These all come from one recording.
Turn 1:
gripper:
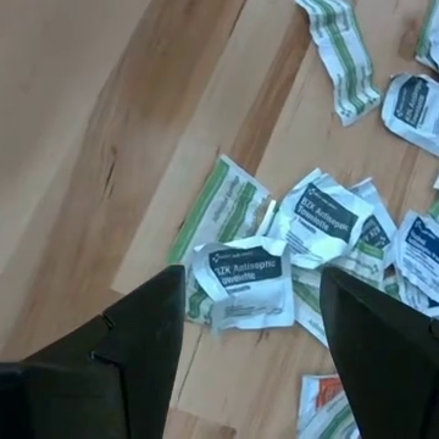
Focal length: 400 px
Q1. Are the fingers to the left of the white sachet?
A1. Yep.

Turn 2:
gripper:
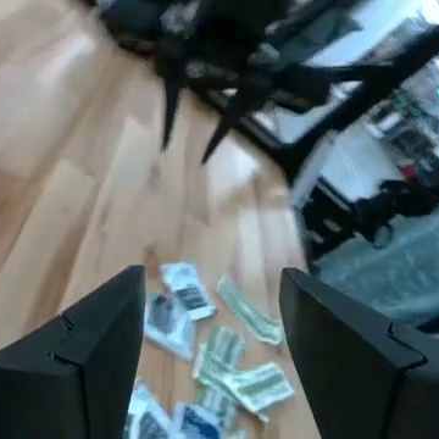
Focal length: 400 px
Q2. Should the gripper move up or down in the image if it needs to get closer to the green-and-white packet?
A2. Down.

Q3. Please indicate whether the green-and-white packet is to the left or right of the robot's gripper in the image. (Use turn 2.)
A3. Right.

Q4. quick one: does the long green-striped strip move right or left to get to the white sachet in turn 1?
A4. Right.

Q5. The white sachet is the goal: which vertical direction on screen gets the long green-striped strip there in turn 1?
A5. Up.

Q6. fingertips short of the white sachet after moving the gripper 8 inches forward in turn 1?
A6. Nope.

